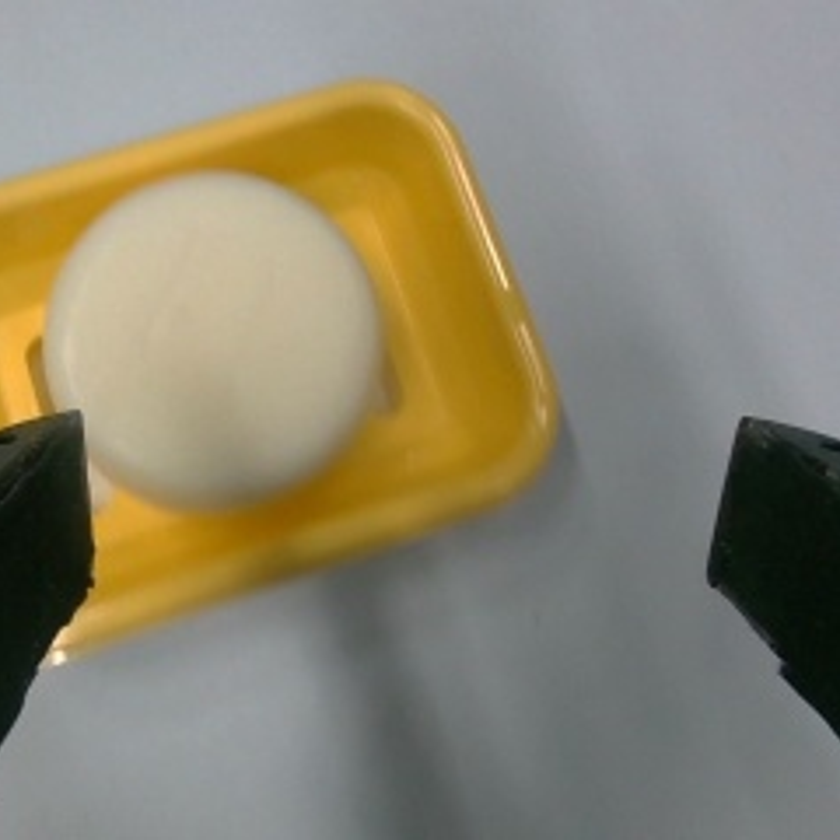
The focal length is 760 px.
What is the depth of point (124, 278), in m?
0.14
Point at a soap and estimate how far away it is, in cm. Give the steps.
Position in the image: (215, 323)
Edges: (137, 191), (286, 488)
Span in the image = sqrt((286 - 137)**2 + (488 - 191)**2) = 332 px
True span ~ 6.2 cm
Depth = focal length * true span / span in the image = 760 * 6.2 / 332 = 14.2 cm
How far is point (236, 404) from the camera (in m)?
0.14
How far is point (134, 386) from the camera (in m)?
0.14
